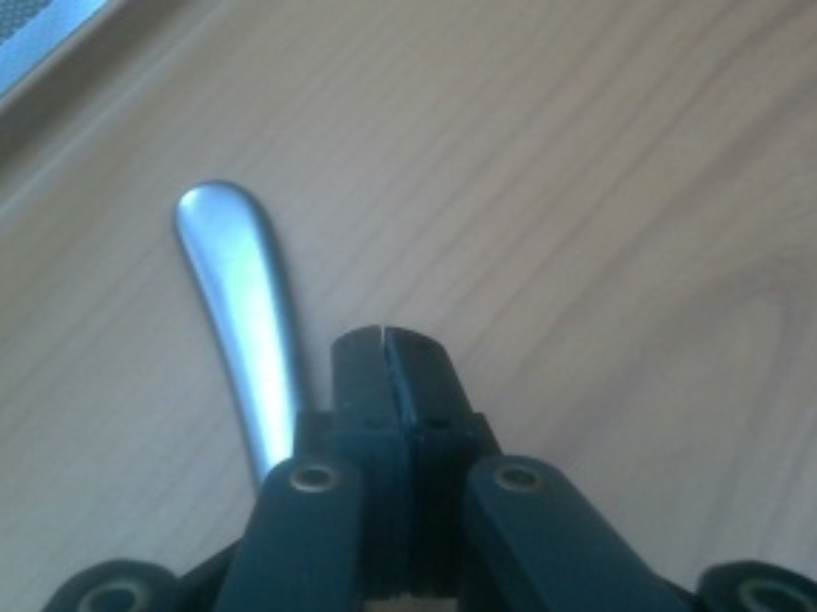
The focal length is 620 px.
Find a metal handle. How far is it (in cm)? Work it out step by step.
Position in the image: (243, 303)
Opposite edges: (216, 337), (292, 313)
Size in pixels = sqrt((292 - 216)^2 + (337 - 313)^2) = 80 px
Actual size ≈ 1.5 cm
Depth = focal length * actual size / size in pixels = 620 * 1.5 / 80 = 11.6 cm
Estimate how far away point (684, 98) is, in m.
0.137
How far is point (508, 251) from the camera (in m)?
0.124
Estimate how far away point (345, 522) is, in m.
0.062
